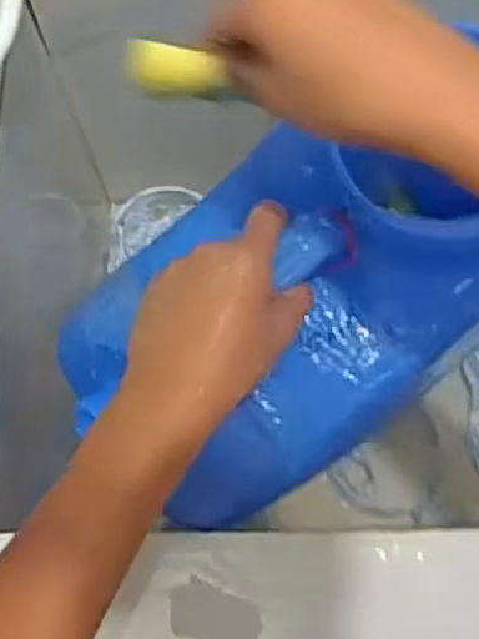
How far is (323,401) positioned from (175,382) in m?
0.134

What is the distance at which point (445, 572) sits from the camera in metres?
0.525

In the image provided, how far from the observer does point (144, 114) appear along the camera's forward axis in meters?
1.177

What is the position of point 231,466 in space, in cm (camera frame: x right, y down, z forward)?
(-0.6, 8.1, 51.4)

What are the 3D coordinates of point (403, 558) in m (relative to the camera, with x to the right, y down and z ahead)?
(0.092, 0.132, 0.527)

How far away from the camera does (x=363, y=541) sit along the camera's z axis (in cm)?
53.1

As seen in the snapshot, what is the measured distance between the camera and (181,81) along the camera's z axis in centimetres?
37.1

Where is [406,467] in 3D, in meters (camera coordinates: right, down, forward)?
(0.170, 0.147, 0.944)

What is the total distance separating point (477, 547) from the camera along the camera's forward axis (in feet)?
1.731

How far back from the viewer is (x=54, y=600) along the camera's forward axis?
1.246ft

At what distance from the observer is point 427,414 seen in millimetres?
951

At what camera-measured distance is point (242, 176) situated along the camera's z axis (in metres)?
0.534

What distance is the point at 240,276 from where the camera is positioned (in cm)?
43.0

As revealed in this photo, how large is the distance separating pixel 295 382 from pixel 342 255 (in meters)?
0.083
